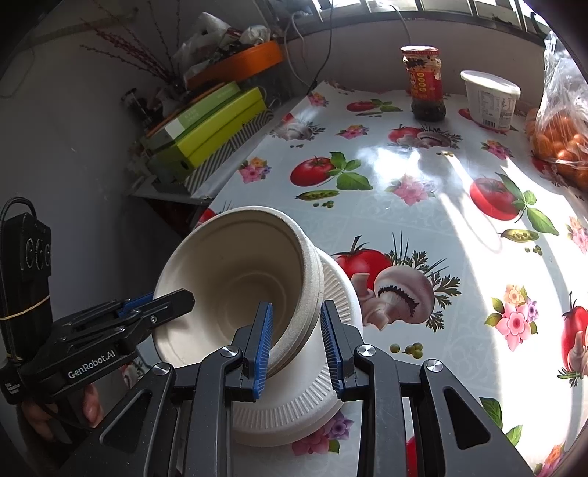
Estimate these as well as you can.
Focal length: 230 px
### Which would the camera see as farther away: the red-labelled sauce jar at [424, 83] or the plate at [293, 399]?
The red-labelled sauce jar.

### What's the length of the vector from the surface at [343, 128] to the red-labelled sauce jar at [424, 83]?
6.9 in.

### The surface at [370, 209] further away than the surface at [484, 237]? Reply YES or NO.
YES.

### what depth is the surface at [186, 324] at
6.3 in.

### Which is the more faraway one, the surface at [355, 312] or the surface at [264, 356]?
The surface at [355, 312].

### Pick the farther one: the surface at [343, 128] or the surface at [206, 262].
The surface at [343, 128].

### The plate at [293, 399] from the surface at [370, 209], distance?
7.7 in.

